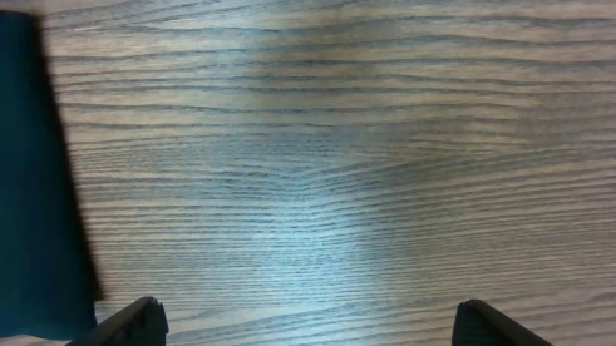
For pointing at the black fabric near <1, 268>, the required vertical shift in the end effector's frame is down.
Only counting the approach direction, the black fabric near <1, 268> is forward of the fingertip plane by 10.2 centimeters.
